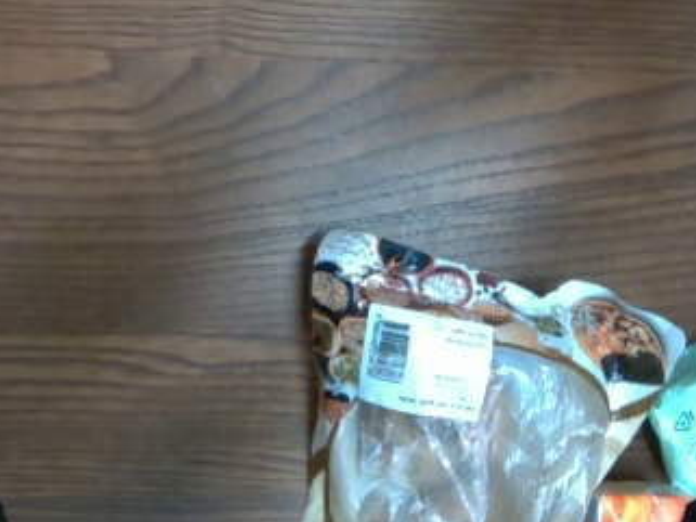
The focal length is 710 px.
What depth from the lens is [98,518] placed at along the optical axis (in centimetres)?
30.2

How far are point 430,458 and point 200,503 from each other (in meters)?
0.106

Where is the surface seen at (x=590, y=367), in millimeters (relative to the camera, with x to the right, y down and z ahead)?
(95, 42, 276)

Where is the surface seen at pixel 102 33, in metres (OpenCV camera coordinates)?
(-0.105, -0.097, 0.300)

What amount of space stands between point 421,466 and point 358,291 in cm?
7.5

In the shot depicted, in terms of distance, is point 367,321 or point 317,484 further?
point 317,484

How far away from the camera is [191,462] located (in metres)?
0.306

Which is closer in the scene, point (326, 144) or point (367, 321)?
point (367, 321)

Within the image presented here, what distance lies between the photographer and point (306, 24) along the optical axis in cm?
31.0

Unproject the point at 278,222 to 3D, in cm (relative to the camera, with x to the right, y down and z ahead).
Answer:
(-3.1, -1.7, 30.9)

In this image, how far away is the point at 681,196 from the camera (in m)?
0.330

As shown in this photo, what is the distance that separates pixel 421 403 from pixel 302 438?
6.7 cm

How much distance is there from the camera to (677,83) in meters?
0.329

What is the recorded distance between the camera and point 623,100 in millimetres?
327

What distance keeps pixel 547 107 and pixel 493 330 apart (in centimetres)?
11.4

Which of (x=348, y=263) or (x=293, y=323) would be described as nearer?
(x=348, y=263)

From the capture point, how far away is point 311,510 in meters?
0.308

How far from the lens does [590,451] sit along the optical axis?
0.275 m

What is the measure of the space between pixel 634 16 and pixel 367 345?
0.648 ft

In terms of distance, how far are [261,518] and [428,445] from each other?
0.089 m

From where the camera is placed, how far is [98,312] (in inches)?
11.85
